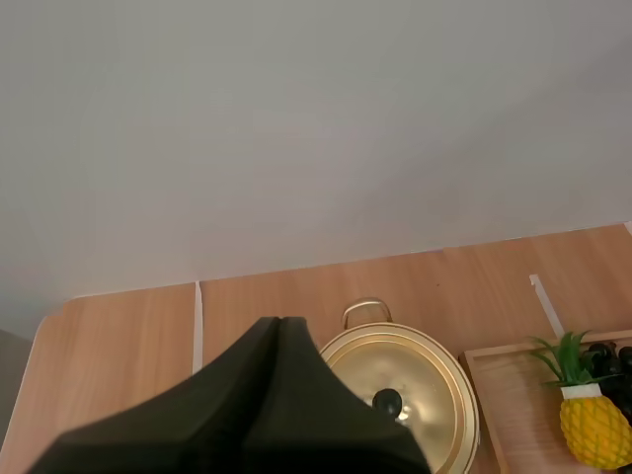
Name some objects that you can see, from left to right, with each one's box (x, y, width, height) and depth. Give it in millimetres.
1. gold metal pot: [321, 298, 158, 176]; 388 mm
2. wooden tray: [459, 330, 173, 144]; 418 mm
3. yellow toy pineapple: [532, 332, 100, 138]; 356 mm

